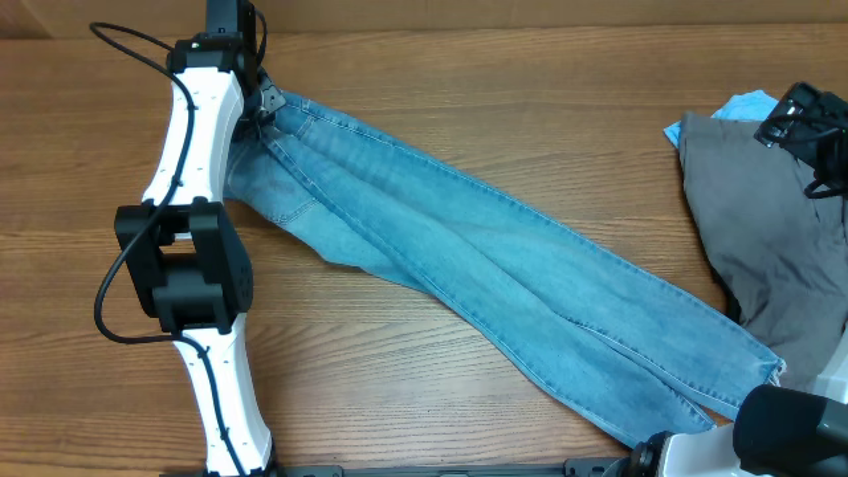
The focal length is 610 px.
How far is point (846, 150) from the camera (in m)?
0.539
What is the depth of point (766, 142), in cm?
62.0
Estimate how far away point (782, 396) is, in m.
0.452
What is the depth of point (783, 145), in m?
0.594
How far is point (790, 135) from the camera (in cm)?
59.2
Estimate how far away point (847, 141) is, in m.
0.544
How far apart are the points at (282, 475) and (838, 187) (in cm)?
67.8
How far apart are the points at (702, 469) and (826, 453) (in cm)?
19.4
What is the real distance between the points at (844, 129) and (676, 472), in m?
0.377
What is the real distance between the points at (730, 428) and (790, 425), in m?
0.142
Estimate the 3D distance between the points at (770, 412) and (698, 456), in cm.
16.9
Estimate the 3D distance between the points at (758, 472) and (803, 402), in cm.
9.6
